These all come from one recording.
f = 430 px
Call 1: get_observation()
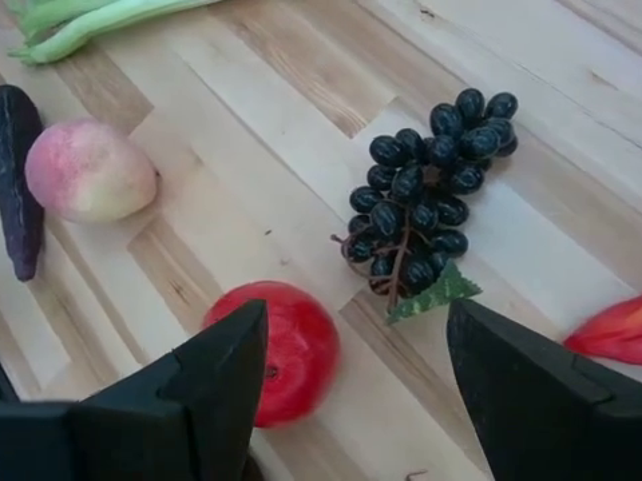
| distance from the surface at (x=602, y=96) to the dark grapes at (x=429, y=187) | 12.4 centimetres |
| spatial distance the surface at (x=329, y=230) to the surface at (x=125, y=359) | 17.7 centimetres |
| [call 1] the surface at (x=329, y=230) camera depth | 29.4 centimetres |
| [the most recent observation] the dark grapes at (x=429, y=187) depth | 25.0 centimetres |
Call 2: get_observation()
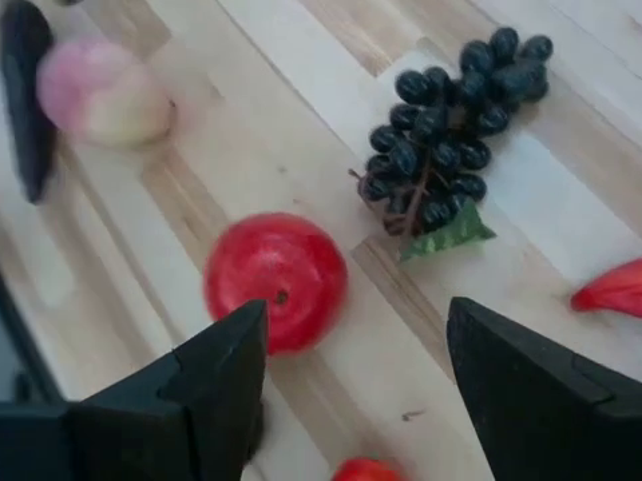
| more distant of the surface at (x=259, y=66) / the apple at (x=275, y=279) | the surface at (x=259, y=66) |
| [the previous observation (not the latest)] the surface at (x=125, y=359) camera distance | 31.8 centimetres |
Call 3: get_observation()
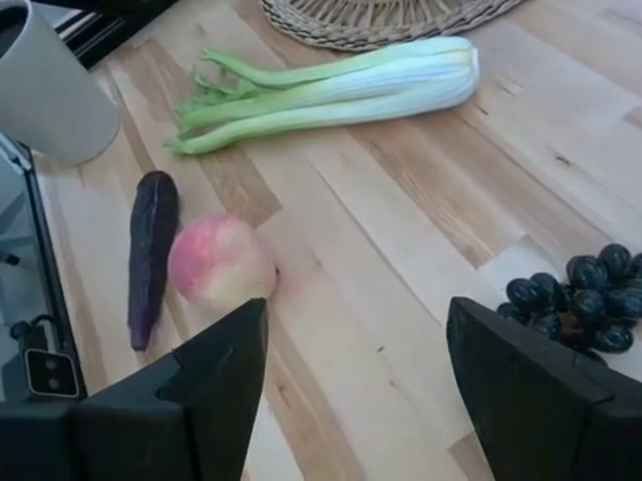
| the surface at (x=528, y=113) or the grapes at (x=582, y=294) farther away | the surface at (x=528, y=113) |
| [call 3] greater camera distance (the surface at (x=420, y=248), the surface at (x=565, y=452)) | the surface at (x=420, y=248) |
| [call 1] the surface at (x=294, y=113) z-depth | 31.9 centimetres |
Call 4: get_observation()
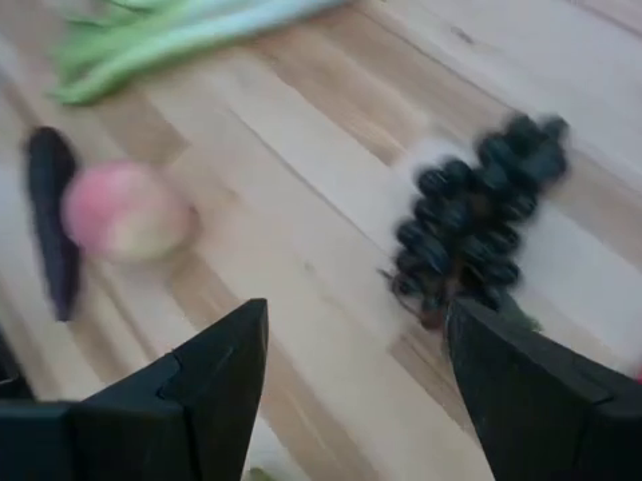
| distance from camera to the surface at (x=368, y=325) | 27.6 centimetres |
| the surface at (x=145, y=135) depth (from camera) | 37.3 centimetres |
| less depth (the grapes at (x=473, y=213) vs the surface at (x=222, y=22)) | the grapes at (x=473, y=213) |
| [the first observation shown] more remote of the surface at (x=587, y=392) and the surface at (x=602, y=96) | the surface at (x=602, y=96) |
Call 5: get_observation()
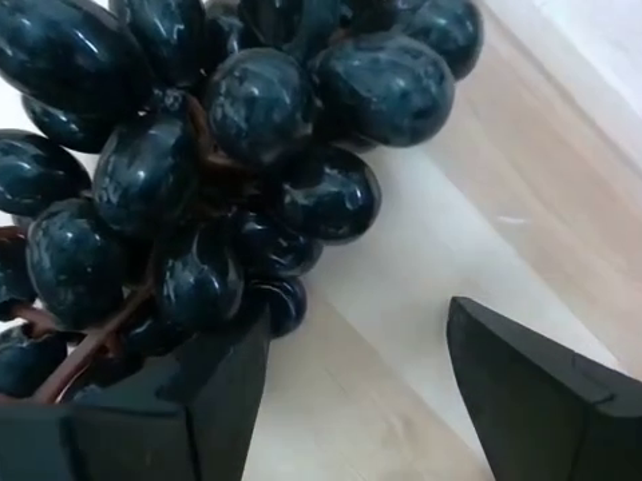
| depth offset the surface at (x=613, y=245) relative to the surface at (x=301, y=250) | 2.3 centimetres |
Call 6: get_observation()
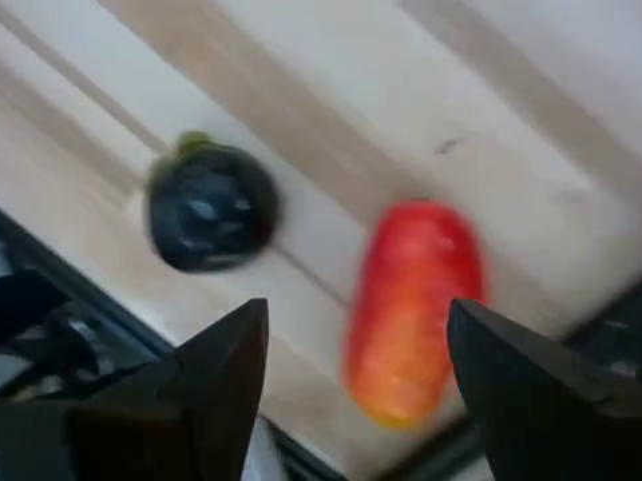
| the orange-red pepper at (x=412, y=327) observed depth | 19.3 centimetres |
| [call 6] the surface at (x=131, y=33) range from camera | 21.8 centimetres |
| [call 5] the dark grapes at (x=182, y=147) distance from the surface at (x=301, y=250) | 2.9 centimetres |
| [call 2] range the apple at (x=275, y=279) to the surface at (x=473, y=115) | 13.6 centimetres |
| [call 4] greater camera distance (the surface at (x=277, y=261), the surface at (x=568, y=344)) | the surface at (x=277, y=261) |
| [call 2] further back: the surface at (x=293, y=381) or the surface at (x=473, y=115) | the surface at (x=293, y=381) |
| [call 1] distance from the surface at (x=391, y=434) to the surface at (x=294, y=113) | 22.7 centimetres |
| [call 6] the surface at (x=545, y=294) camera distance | 23.2 centimetres |
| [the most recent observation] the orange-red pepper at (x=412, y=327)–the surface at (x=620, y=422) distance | 14.3 centimetres |
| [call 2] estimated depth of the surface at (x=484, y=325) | 8.6 centimetres |
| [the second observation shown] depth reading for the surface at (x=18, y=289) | 34.9 centimetres |
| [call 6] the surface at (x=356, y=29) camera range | 20.1 centimetres |
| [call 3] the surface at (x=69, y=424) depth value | 3.7 centimetres |
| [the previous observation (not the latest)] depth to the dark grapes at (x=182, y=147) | 7.2 centimetres |
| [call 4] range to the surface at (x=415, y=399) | 25.8 centimetres |
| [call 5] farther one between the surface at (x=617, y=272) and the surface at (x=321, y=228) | the surface at (x=617, y=272) |
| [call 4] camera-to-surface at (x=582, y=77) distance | 26.4 centimetres |
